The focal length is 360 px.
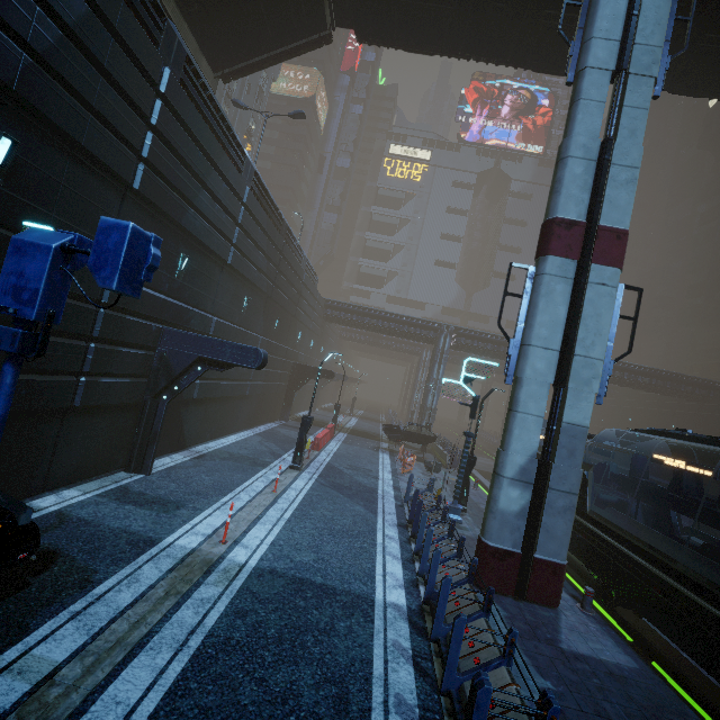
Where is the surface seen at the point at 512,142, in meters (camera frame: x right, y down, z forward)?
(33.19, -47.39, 78.38)

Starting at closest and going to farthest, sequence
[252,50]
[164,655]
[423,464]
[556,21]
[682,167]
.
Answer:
[164,655] → [556,21] → [252,50] → [423,464] → [682,167]

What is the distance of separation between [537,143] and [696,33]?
7762 cm

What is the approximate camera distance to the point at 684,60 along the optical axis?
574 inches

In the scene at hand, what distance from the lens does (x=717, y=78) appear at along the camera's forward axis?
49.1 ft

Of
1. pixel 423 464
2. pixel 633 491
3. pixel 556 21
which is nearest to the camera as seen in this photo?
pixel 633 491

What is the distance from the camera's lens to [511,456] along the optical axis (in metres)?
9.53

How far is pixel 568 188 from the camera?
9.95 metres

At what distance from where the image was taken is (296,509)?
39.4ft

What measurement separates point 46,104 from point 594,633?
54.3 feet

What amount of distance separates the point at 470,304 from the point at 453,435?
97.2ft

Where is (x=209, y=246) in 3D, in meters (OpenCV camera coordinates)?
(-5.80, -4.36, 13.90)

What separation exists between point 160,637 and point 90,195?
9.48 m

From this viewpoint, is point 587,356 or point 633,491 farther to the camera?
point 633,491

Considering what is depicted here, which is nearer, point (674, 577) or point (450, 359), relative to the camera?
point (674, 577)

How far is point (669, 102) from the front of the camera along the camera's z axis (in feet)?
249

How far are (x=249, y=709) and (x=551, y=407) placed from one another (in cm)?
889

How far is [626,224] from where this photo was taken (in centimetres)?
979

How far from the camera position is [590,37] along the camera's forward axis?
1030cm

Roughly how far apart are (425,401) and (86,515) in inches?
1198

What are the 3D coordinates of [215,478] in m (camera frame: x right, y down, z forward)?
(-5.26, 4.32, 13.09)

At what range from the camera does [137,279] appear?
299 centimetres

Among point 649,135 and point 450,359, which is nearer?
point 450,359
